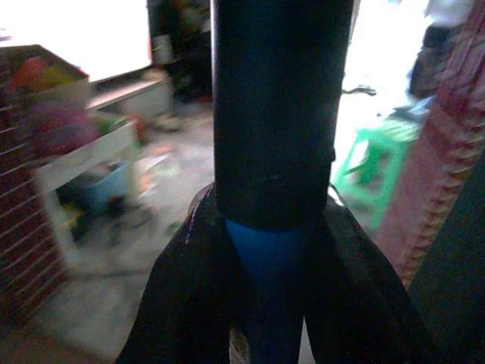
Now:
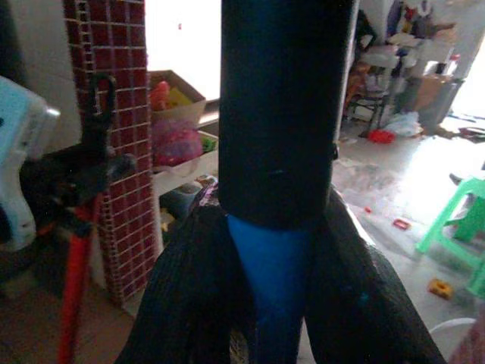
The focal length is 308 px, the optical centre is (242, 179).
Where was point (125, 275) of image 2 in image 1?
[24, 288]
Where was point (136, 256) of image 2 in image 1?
[35, 264]
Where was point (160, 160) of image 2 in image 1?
[42, 150]
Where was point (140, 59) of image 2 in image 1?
out of view
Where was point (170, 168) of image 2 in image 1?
[58, 158]
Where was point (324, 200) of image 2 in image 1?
on the gripper
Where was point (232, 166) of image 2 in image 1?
on the gripper
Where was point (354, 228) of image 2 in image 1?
on the gripper
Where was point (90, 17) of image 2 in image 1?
out of view
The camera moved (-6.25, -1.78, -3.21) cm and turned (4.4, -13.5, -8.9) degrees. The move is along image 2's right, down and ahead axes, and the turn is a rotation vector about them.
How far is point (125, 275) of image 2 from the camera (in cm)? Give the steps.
In image 1: (24, 288)
Lens distortion: small
With the camera's turn undone = (24, 288) rotated by (-4.4, 13.5, 8.9) degrees = (101, 273)
Shift in x = 101 - 125 = -24 px
Pixels from centre = 101 - 242 = -141 px
Depth = (focal length × move right - pixels from centre × move ahead) / shift = (308 × (-6.25) - (-141) × (-3.21)) / (-24) = (-1925 - 452.61) / (-24) = -2377.61 / (-24) = 99.1 cm
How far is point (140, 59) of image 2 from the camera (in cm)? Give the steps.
In image 1: out of view, so can't triangulate
Estimated depth ≈ 78.7 cm
